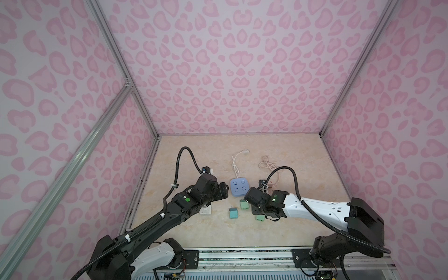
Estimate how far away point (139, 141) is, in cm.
107.3
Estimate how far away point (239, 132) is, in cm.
126.4
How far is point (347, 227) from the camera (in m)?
0.424
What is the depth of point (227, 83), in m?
0.988
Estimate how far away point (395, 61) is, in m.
0.725
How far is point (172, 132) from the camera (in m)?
1.264
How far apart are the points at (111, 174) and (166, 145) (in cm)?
41.0
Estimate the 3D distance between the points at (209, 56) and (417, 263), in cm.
122.4
